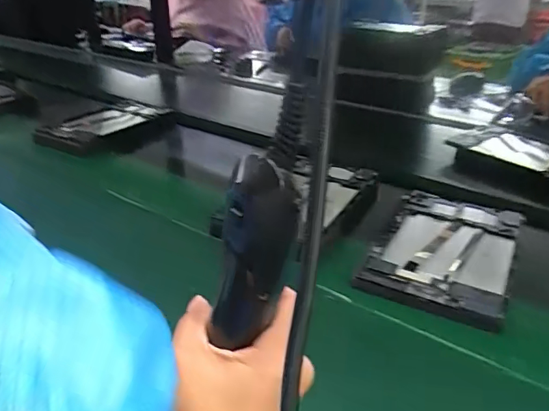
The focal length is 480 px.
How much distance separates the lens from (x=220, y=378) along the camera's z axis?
0.241m

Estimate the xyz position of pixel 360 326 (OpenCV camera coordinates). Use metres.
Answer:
(0.085, 0.119, 0.472)

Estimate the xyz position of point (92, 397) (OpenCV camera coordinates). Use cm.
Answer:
(-5.6, 5.9, 14.9)

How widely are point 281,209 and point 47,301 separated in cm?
10.2

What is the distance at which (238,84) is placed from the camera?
4.456ft

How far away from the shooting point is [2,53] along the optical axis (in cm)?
199.3

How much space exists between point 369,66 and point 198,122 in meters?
0.419

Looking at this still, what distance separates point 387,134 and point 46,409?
108.4 cm

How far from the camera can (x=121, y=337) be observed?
0.169 metres

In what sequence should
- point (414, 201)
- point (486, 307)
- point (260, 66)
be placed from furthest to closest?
point (260, 66) > point (414, 201) > point (486, 307)

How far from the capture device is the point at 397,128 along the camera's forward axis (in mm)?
1139

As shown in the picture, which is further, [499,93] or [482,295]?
[499,93]

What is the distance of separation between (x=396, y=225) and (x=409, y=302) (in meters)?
0.142

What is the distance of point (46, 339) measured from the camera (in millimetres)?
158

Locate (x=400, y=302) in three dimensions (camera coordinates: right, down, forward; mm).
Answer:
(130, 101, 495)

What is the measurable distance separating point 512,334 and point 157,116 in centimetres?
81.2

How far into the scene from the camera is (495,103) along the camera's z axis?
115.2 cm

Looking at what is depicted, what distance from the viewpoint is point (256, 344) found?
0.813ft

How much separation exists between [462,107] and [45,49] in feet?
5.390

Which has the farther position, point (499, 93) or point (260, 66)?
point (260, 66)

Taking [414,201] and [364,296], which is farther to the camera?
[414,201]

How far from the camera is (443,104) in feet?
3.828

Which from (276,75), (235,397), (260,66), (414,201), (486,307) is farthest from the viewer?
(260,66)
